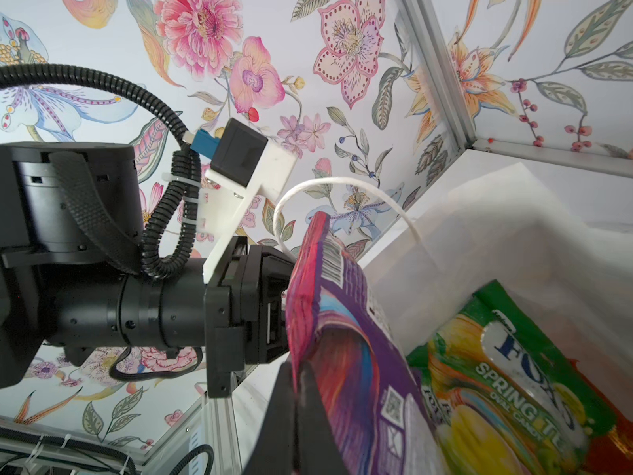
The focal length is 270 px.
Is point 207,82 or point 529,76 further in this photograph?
point 529,76

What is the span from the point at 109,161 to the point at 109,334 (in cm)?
10.0

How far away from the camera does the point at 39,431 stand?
49.2 cm

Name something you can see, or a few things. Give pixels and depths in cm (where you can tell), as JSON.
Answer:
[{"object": "glossy green-and-yellow packet", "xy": [506, 395], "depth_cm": 23.1}, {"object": "white cord handle", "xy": [334, 180]}]

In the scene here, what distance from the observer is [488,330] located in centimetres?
24.3

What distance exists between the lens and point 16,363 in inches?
5.15

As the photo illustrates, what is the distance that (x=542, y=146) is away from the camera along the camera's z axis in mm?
507

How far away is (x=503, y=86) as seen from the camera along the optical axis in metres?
0.475

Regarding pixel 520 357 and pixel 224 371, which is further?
pixel 520 357

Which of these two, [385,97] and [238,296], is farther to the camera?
[385,97]

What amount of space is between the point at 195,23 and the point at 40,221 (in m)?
0.360

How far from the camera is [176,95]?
376 millimetres

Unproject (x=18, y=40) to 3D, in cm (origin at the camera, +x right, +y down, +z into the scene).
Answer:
(-36.8, -22.7, 28.4)

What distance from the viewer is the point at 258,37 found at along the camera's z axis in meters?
0.390

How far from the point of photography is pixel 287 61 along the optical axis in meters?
0.421

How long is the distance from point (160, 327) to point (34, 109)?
383 mm

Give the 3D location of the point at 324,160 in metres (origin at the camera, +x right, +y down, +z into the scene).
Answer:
(0.013, -0.144, 0.522)

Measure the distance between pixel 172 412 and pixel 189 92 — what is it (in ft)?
2.141
